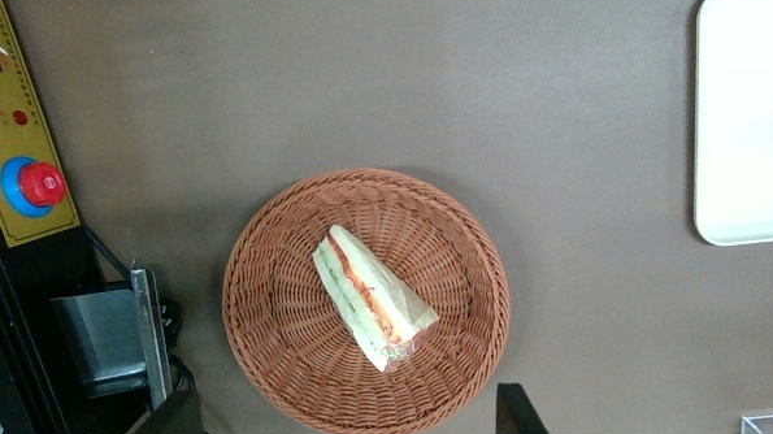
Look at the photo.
> How far do I shift left or right to line up with the basket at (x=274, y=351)? I need it in mm.
left 144 mm
> Which way should the end effector shift to line up with the sandwich, left or right?
left
